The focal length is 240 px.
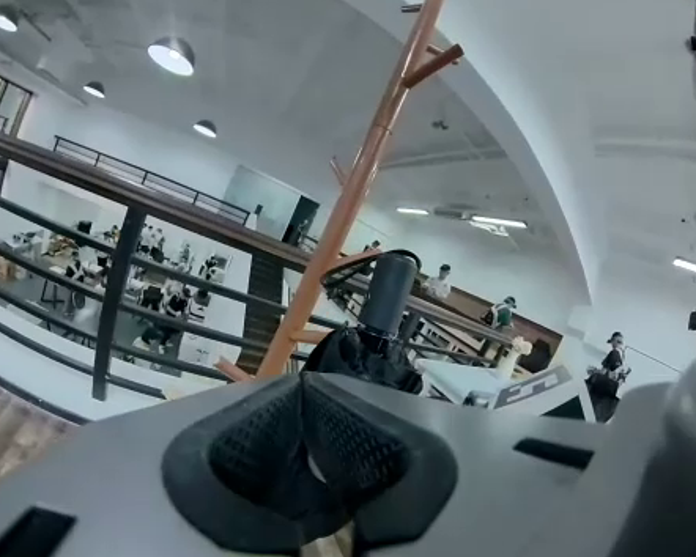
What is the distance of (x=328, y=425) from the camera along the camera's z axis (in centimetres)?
8.8

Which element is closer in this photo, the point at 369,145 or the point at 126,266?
the point at 369,145

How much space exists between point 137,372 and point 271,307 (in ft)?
2.478

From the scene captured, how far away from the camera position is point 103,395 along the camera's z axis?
0.622 metres

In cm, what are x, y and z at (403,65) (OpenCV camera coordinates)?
(10.3, -32.6, 29.2)

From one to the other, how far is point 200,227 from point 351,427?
2.658ft

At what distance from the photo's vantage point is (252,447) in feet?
0.240

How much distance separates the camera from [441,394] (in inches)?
43.68

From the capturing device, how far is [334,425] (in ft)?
0.280

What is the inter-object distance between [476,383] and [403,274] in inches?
53.81

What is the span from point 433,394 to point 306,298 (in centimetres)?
108.4

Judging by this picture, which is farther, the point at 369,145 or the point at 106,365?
the point at 106,365

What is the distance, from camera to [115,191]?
1.643 ft

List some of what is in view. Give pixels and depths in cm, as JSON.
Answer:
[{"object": "stand", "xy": [364, 158], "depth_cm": 30.9}, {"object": "umbrella", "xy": [373, 326], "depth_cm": 19.7}]

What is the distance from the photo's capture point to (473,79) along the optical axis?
986 millimetres

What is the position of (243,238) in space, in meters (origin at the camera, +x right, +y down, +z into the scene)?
(-0.360, -0.138, 0.757)

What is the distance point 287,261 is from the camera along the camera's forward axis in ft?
2.837
